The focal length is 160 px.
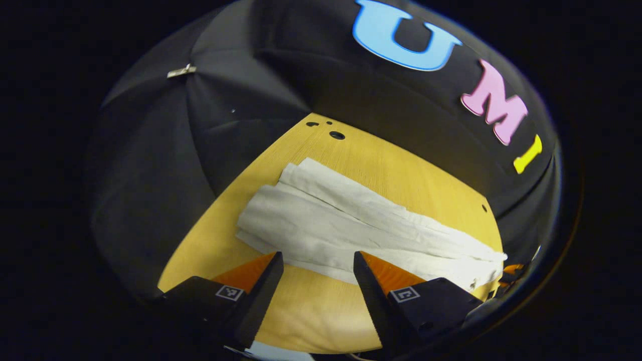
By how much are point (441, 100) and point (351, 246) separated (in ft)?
1.771

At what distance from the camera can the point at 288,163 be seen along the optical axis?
0.315 meters

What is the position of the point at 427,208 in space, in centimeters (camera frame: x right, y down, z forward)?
(27.7, 7.6, 35.2)

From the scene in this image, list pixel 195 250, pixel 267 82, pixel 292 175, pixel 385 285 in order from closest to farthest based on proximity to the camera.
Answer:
pixel 385 285, pixel 195 250, pixel 292 175, pixel 267 82

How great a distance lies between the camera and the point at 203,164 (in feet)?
1.488

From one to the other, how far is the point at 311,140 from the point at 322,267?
13.76 inches

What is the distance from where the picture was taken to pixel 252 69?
1.166 feet

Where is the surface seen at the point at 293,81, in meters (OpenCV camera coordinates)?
(-0.098, -0.396, 0.440)

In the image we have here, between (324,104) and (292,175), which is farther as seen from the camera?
(324,104)

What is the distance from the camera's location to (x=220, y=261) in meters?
0.142

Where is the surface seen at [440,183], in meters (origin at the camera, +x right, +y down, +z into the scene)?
(0.448, 0.002, 0.489)

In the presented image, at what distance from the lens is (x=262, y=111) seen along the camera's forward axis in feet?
1.597

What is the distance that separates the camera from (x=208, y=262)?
134 millimetres

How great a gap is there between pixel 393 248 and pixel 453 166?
0.615 m

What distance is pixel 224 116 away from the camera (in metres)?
0.430

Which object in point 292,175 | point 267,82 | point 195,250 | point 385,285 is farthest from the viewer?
point 267,82

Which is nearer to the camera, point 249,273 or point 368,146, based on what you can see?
point 249,273

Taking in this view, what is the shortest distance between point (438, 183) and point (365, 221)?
0.433 m

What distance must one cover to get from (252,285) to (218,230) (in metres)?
0.137

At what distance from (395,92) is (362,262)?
518mm

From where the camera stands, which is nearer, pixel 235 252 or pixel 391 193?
pixel 235 252

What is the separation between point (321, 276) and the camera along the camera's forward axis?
170 mm

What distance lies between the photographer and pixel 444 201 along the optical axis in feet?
1.343
